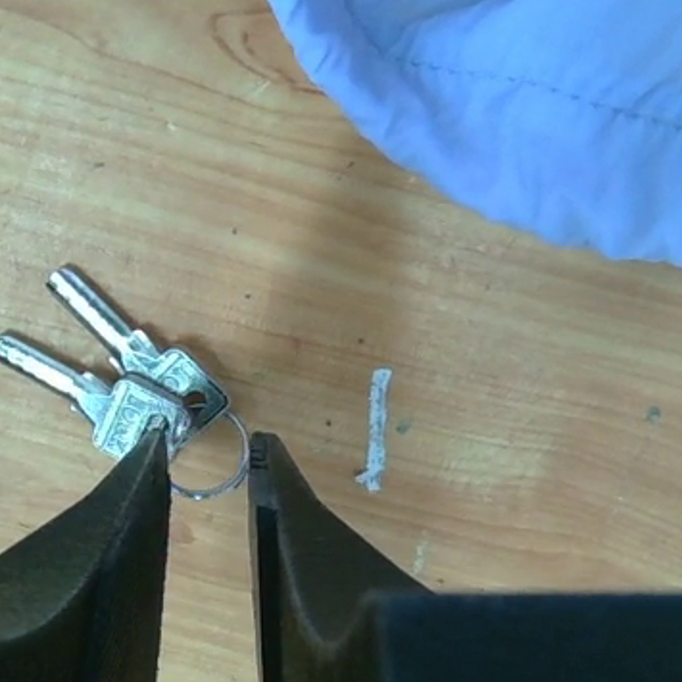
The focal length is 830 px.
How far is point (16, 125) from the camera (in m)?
0.15
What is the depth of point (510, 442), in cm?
15.8
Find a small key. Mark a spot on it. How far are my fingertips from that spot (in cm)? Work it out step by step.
Where the fingertips would meet: at (212, 453), depth ≈ 14.9 cm
Small key: at (166, 367), depth ≈ 15.6 cm
Ahead = object depth - fingertip depth = 15.6 - 14.9 = 0.7 cm
Right of the fingertips ≈ -0.9 cm
Down from the fingertips ≈ -1.5 cm
Total distance = √(ahead² + right² + down²) = √(0.7² + (-0.9)² + (-1.5)²) = 1.9 cm
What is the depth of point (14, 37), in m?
0.14
